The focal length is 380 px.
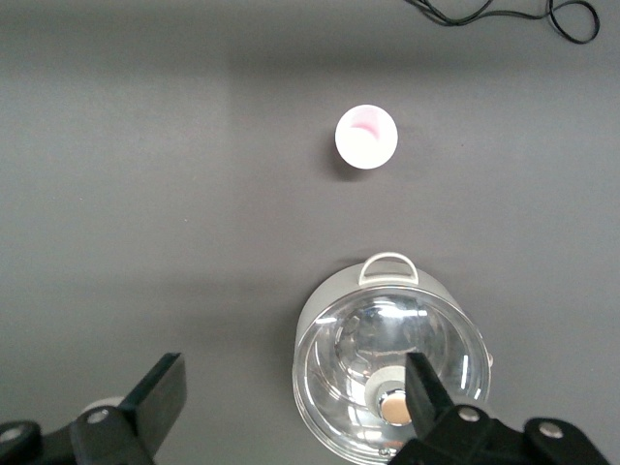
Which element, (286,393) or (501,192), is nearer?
(501,192)

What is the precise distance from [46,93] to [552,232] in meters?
0.777

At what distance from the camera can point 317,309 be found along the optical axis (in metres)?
0.478

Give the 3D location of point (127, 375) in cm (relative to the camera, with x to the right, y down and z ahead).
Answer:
(-30.4, 23.2, 61.0)

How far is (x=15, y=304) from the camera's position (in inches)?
23.50

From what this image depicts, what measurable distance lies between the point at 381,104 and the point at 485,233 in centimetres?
24.7

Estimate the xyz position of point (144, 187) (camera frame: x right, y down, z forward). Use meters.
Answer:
(-0.253, -0.070, 0.562)

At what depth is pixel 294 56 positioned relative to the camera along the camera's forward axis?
52.9cm

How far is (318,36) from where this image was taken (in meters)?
0.524

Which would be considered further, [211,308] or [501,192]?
[211,308]

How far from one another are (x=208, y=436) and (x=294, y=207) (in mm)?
411

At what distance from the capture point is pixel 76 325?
600 mm

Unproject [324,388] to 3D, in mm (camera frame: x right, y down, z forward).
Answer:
(15, 213, 514)

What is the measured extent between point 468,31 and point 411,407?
0.543 meters

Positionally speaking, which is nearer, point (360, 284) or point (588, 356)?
point (360, 284)

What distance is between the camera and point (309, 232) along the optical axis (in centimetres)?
56.6

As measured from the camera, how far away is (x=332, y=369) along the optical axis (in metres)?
0.549

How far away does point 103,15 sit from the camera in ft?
1.733

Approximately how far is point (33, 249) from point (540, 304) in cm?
79.2

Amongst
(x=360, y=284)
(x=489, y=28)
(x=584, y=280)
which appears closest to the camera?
(x=360, y=284)

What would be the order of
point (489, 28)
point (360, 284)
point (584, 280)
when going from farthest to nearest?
point (584, 280) > point (489, 28) > point (360, 284)

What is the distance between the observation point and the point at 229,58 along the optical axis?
53.2cm

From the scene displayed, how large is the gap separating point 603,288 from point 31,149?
2.921 feet
